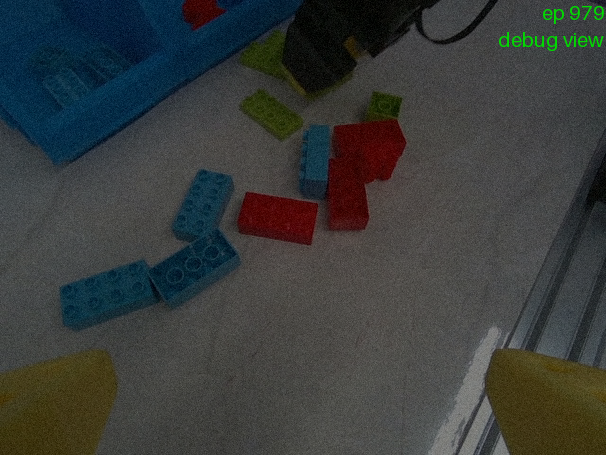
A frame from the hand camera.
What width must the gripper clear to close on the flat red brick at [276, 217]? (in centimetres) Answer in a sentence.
Edge to edge, the flat red brick at [276, 217] spans 3.6 centimetres.
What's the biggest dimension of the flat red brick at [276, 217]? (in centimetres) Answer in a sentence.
The maximum extent of the flat red brick at [276, 217] is roughly 6.4 centimetres.
